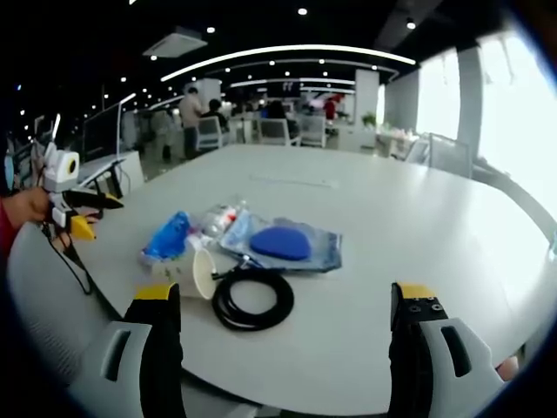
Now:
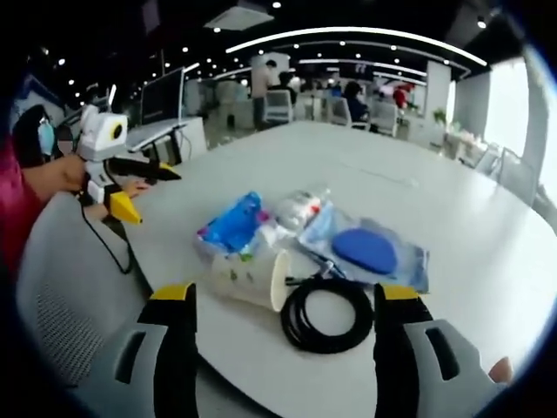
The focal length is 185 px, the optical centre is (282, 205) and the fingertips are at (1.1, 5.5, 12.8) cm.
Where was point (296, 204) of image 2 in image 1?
[216, 215]
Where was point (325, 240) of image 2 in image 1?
[243, 241]
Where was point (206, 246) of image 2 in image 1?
[148, 259]
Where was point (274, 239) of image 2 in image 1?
[200, 246]
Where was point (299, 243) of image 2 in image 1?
[221, 246]
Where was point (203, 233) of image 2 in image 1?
[145, 250]
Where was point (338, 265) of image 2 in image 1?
[255, 258]
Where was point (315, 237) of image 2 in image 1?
[234, 239]
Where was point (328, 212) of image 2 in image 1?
[244, 218]
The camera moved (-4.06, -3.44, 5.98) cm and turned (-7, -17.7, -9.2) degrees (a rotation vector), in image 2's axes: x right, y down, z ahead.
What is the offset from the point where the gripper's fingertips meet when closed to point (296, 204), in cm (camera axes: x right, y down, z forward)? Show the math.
In image 1: (216, 215)
Lens distortion: too large to triangulate
Depth ≈ 29.4 cm
Right of the camera = (x − centre x) × depth ÷ focal length = (296 − 282) × 29.4 ÷ 185 = 2.2 cm
Down from the camera = (y − centre y) × depth ÷ focal length = (204 − 205) × 29.4 ÷ 185 = -0.2 cm
Offset = (right, down, depth) − fingertips = (2.2, -0.2, 29.4) − (1.1, 5.5, 12.8) = (1.1, -5.7, 16.6) cm
Between the fingers? no
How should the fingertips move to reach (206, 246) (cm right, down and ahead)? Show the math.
In image 1: (148, 259)
Lens distortion: too large to triangulate
Depth ≈ 25.4 cm
Right of the camera ≈ -11.2 cm
Down from the camera ≈ 6.0 cm
Offset = (right, down, depth) − fingertips = (-11.2, 6.0, 25.4) − (1.1, 5.5, 12.8) = (-12.3, 0.5, 12.6) cm
Between the fingers? no
